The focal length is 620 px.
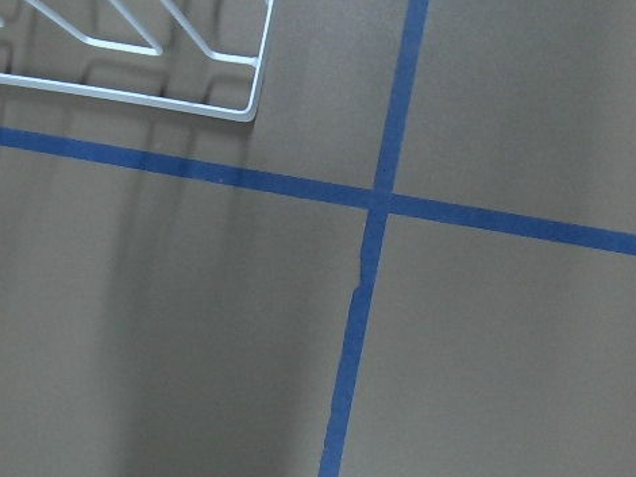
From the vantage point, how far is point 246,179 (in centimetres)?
31.9

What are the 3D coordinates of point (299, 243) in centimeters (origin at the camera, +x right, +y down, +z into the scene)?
(-1.0, 0.3, 31.6)

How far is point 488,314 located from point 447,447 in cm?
6.8

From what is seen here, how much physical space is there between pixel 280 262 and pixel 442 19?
14.6cm

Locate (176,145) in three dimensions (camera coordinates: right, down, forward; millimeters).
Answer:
(-73, -48, 322)

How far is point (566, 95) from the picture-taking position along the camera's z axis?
313 millimetres

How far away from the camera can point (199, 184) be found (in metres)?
0.320

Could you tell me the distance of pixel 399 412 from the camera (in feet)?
1.008

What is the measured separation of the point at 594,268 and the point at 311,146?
0.493ft

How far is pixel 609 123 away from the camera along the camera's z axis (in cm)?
31.1

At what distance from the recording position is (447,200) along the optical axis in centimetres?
31.3

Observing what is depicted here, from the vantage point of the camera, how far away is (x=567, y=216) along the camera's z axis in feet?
1.015

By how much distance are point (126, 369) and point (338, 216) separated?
13.4cm

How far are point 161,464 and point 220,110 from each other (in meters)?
0.183

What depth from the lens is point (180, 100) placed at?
321mm

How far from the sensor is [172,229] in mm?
320

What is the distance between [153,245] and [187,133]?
60 mm

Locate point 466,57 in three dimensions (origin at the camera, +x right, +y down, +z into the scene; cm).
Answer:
(7.3, -9.0, 31.7)
